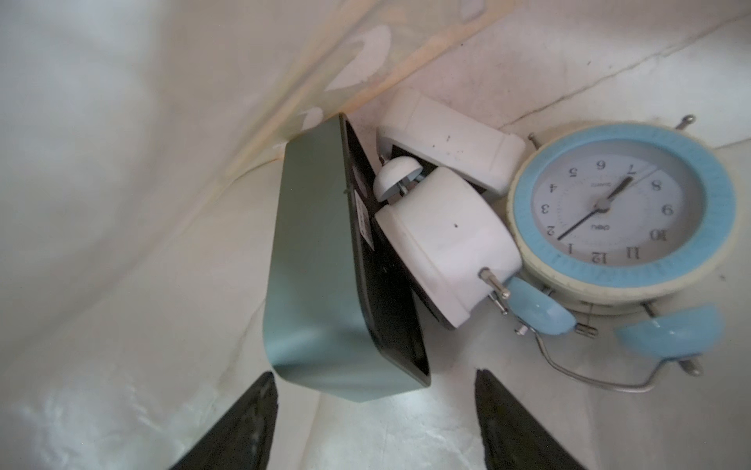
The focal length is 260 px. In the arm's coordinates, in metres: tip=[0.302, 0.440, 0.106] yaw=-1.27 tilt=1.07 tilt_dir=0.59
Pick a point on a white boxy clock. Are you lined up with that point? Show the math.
White boxy clock: at (447, 138)
Going straight down, the gripper lands at: (435, 393)
Offset right in the image ≈ 0.039 m
Offset up in the image ≈ 0.118 m
Image right, in the arm's axes = (cos(yaw), sin(yaw)) = (cos(-1.27), sin(-1.27)) = (0.296, -0.955)
Image up, in the arm's axes = (-sin(yaw), cos(yaw)) = (0.955, 0.296)
Move = offset right × image right + offset up × image up = 0.039 × (0.296, -0.955) + 0.118 × (0.955, 0.296) = (0.124, -0.002) m
New position = tip + move = (0.302, 0.440) + (0.124, -0.002) = (0.426, 0.438) m
Distance to move = √(0.124² + (-0.002)²) = 0.124 m
Lined up (within 0.02 m)? 0.124 ≥ 0.02, so no
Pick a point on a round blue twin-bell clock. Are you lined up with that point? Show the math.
Round blue twin-bell clock: at (617, 203)
Going straight down, the gripper lands at: (435, 393)
Offset right in the image ≈ 0.104 m
Offset up in the image ≈ 0.070 m
Image right, in the arm's axes = (cos(yaw), sin(yaw)) = (cos(-1.27), sin(-1.27)) = (0.296, -0.955)
Image up, in the arm's axes = (-sin(yaw), cos(yaw)) = (0.955, 0.296)
Move = offset right × image right + offset up × image up = 0.104 × (0.296, -0.955) + 0.070 × (0.955, 0.296) = (0.098, -0.079) m
New position = tip + move = (0.302, 0.440) + (0.098, -0.079) = (0.400, 0.361) m
Distance to move = √(0.098² + (-0.079)²) = 0.126 m
Lined up (within 0.02 m)? 0.126 ≥ 0.02, so no
